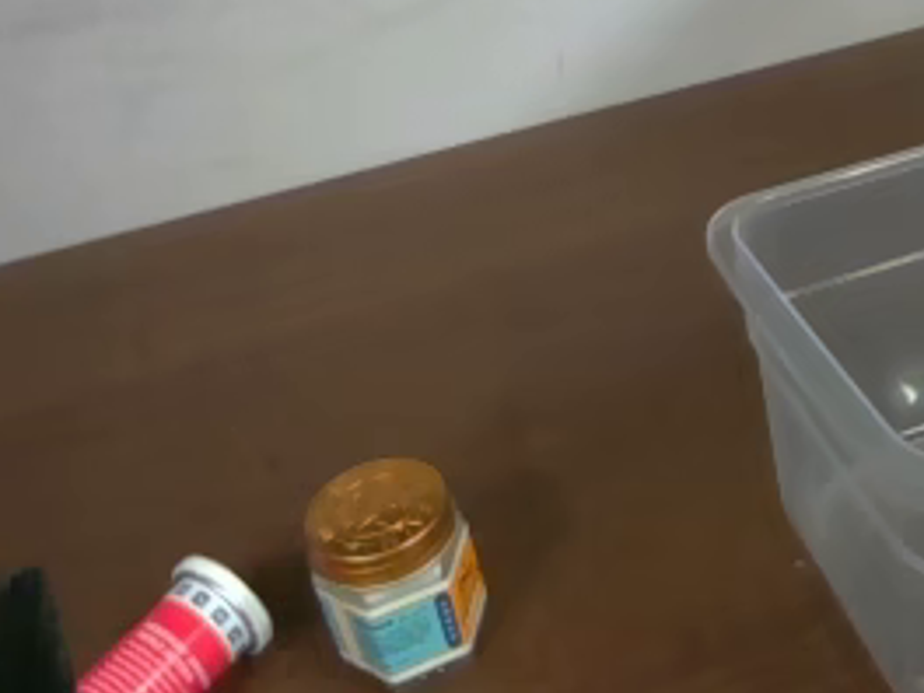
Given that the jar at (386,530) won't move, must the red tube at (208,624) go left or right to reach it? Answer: right
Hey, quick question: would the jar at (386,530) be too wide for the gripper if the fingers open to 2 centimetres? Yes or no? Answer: Yes
